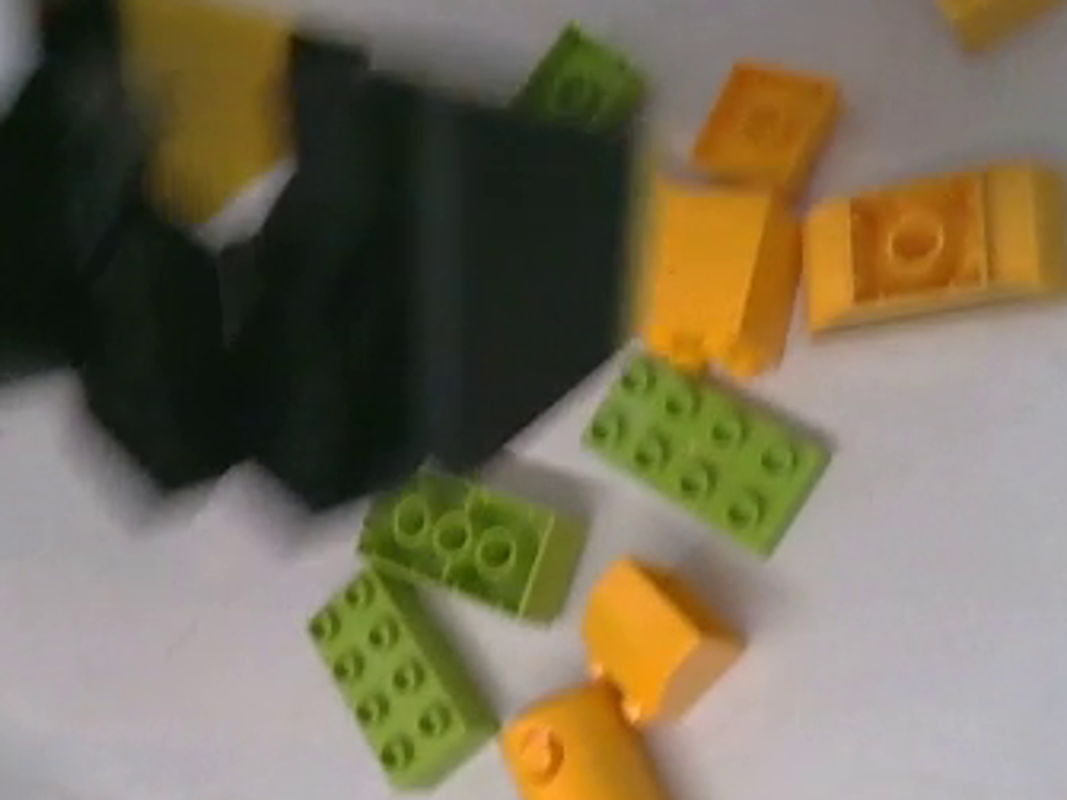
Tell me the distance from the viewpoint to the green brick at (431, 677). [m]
0.367 metres
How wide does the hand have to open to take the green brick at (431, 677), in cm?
3.8 centimetres
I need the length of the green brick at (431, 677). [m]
0.066 metres
